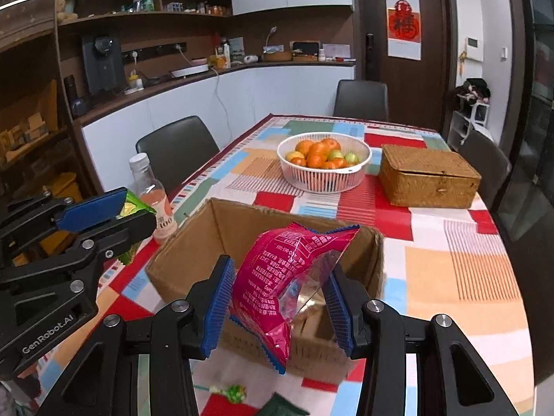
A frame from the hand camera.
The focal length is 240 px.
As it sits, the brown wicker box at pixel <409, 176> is 9.4 cm tall.
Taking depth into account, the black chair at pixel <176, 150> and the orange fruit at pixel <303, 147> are 53.7 cm apart.
